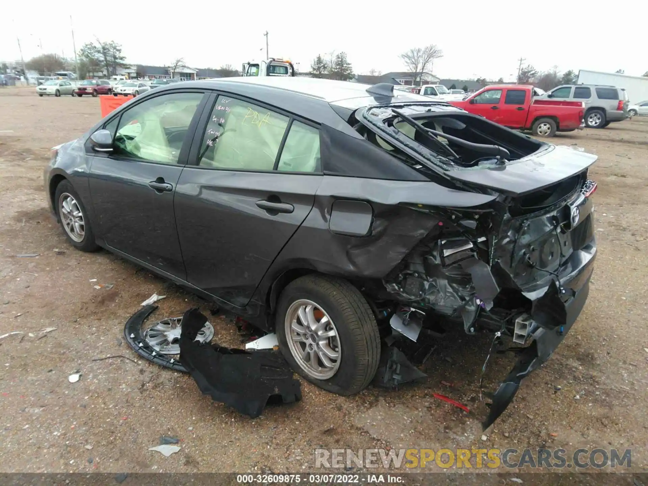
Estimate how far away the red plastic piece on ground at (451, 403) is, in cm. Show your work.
Opposite edges: (433, 393), (469, 410)
True size: about 24.5 cm
Size in the image = sqrt((469 - 433)^2 + (410 - 393)^2) = 40 px
Focal length: about 450 px
Depth = focal length * true size / size in the image = 450 * 24.5 / 40 = 275.6 cm
